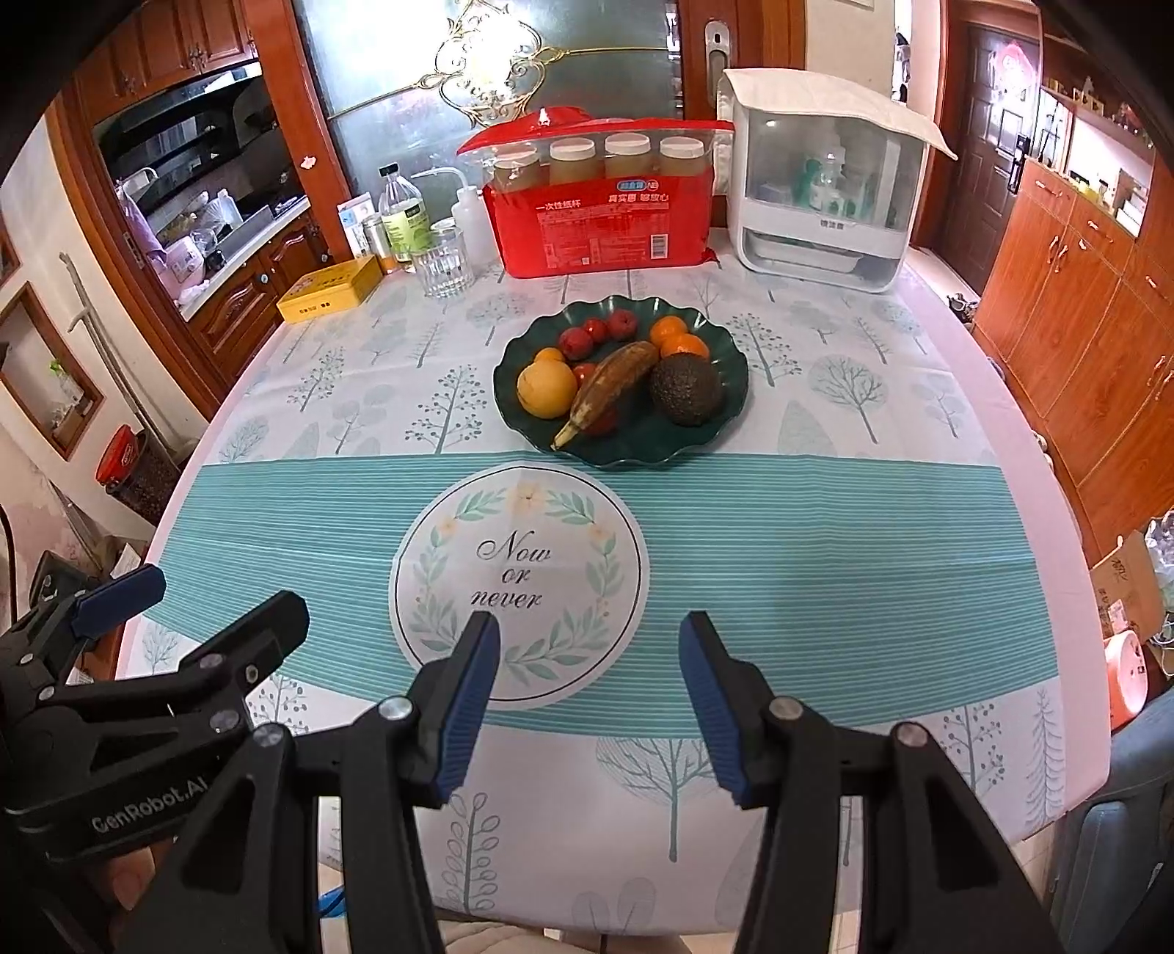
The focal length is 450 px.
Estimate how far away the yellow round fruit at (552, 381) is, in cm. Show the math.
True size ≈ 5.4 cm
Endpoints: (527, 411), (568, 364)
Size in the image = sqrt((568 - 527)^2 + (411 - 364)^2) = 62 px
Depth = focal length * true size / size in the image = 450 * 5.4 / 62 = 39.2 cm
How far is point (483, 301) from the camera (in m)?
0.55
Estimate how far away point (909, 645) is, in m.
0.26
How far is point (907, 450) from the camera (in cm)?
35.3
